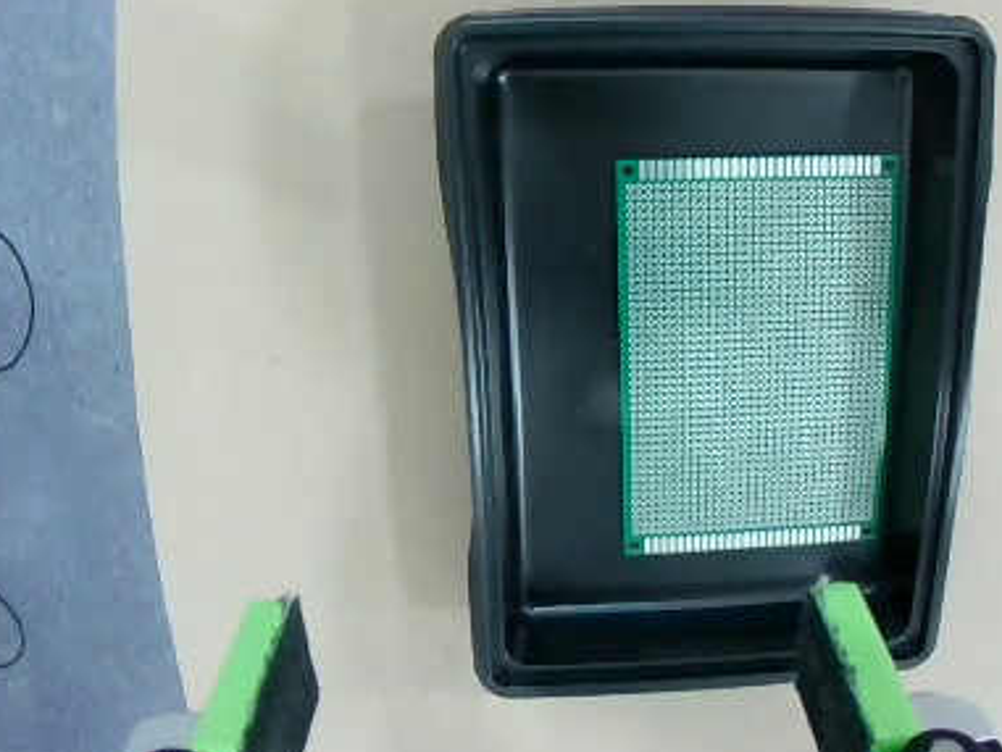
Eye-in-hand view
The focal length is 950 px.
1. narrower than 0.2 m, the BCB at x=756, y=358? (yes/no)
yes
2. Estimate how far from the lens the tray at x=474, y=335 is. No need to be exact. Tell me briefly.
That's 0.23 m.
